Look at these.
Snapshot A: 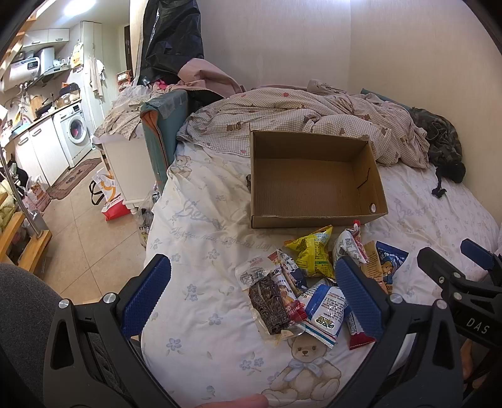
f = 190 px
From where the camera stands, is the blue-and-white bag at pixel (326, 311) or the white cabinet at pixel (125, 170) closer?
the blue-and-white bag
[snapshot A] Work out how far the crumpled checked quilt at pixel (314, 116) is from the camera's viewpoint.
~26.8 inches
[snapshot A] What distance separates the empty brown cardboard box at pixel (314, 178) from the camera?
~17.8 inches
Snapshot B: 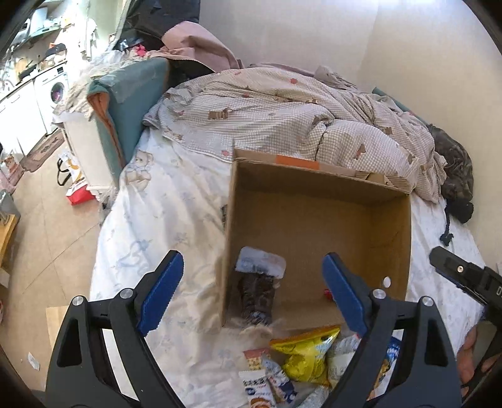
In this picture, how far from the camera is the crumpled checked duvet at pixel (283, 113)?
~19.7 inches
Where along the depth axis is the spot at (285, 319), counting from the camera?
~7.8 inches
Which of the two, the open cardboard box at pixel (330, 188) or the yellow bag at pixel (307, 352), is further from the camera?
the open cardboard box
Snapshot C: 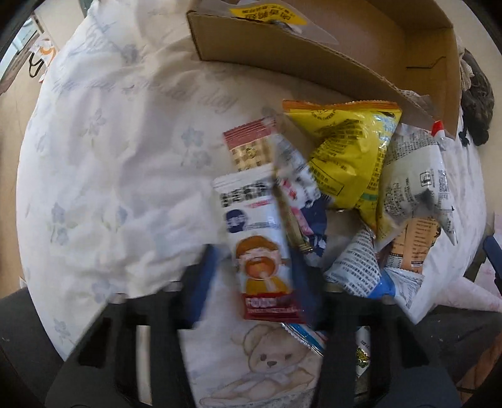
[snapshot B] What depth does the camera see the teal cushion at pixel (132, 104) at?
~14.6 inches
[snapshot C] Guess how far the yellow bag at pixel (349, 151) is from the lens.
~3.8 inches
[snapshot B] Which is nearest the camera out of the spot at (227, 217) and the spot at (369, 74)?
the spot at (227, 217)
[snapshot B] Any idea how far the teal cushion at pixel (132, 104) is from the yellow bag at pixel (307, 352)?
~23.4 inches
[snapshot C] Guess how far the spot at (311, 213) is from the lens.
~4.3 inches
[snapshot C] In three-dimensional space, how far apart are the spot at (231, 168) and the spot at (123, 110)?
~3.7 inches
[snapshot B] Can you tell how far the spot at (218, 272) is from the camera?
~10.9 inches
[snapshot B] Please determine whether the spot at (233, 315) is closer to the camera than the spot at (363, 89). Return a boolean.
true
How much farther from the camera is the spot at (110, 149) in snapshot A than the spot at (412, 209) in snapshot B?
10.5 inches
